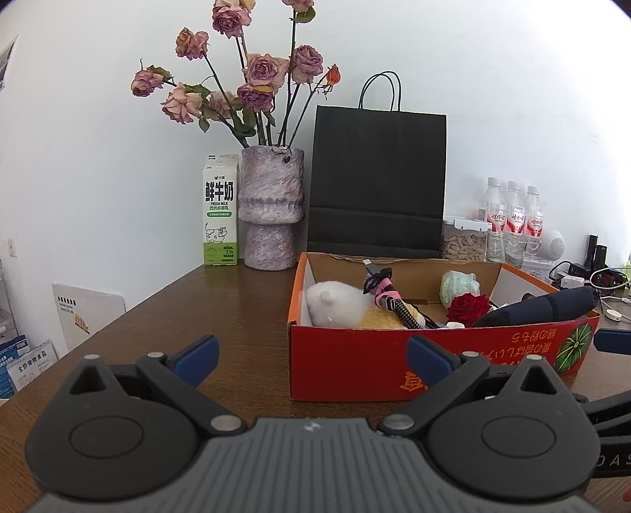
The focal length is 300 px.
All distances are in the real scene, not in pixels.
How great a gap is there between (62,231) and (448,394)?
3.760 feet

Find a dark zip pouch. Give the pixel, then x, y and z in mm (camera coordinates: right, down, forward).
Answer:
(544, 308), at (203, 39, 197)

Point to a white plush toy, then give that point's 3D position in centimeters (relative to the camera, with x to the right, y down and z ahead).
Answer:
(335, 306), at (2.1, 3.9, 27.3)

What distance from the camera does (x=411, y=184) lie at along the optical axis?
514 millimetres

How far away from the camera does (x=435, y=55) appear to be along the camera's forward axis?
532 mm

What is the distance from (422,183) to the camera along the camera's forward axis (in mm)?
509

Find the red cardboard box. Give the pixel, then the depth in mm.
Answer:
(355,363), 204 mm

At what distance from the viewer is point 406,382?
0.21 meters

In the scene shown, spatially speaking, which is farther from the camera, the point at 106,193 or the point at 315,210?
the point at 106,193

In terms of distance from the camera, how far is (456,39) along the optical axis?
51.1 centimetres

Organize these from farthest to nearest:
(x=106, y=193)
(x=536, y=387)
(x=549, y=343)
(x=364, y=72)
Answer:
(x=106, y=193) > (x=364, y=72) > (x=549, y=343) > (x=536, y=387)

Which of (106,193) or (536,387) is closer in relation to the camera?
(536,387)

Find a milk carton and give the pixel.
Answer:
(221, 209)

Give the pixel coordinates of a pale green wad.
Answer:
(460, 286)

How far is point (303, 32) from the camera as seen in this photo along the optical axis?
0.55m

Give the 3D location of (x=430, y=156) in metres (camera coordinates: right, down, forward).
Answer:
(0.217, -0.201, 0.494)

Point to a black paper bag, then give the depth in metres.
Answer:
(377, 182), 0.524 metres

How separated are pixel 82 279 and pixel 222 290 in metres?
0.71

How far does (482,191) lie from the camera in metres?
0.60

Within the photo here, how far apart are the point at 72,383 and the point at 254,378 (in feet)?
0.65

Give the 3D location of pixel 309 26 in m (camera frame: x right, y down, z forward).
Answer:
(-0.009, -0.577, 0.543)

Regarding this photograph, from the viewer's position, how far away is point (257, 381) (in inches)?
9.64

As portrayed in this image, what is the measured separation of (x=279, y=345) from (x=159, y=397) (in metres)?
0.24
